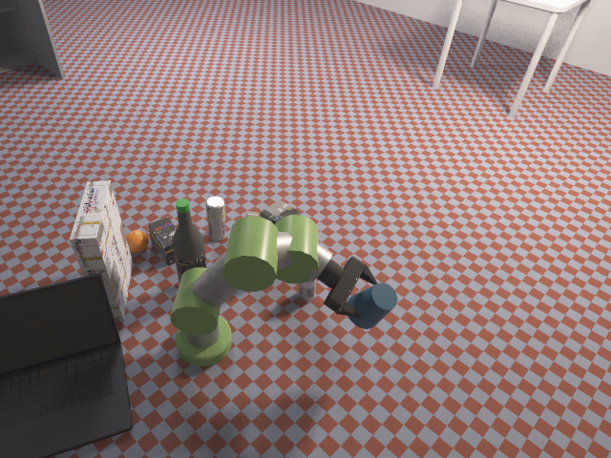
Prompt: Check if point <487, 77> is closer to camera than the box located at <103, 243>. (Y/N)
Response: N

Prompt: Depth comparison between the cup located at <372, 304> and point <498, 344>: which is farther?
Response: point <498, 344>

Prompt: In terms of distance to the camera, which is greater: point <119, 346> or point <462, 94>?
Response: point <462, 94>

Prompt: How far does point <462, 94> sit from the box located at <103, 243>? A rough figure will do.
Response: 1816 mm

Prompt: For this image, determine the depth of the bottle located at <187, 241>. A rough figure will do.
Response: 1038 mm

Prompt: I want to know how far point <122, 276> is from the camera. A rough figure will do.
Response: 1125 mm

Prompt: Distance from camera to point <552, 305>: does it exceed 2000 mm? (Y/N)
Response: N

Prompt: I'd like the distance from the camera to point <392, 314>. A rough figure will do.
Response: 1188 mm

